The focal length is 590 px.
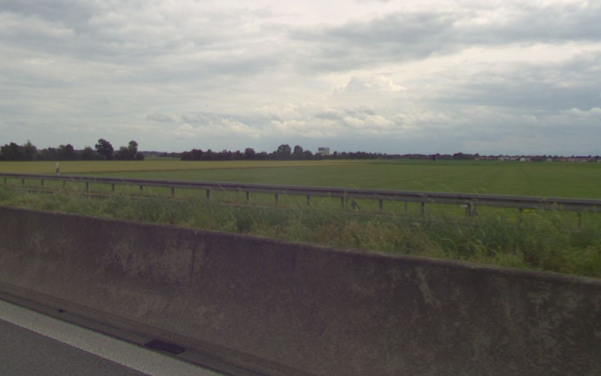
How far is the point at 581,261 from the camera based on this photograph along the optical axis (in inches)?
149

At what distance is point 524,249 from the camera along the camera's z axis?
411cm

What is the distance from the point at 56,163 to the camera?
28.2 m

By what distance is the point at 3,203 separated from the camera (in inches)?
280
